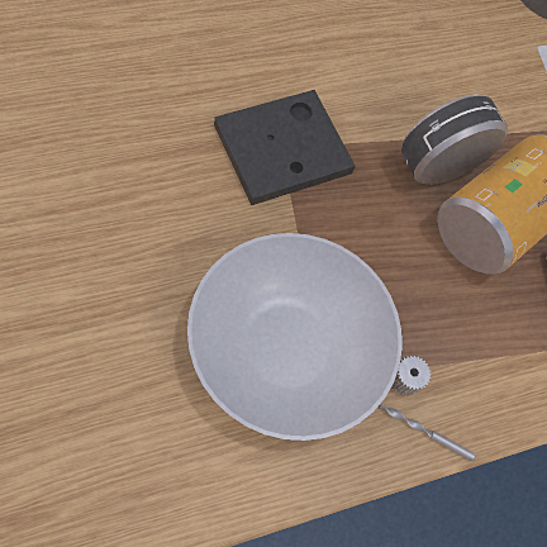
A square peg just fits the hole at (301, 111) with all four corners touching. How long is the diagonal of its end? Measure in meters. 0.020
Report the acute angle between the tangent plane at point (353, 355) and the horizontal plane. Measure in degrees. 36
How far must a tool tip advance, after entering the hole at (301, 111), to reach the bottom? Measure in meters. 0.007
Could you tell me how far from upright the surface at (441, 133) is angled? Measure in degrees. 47
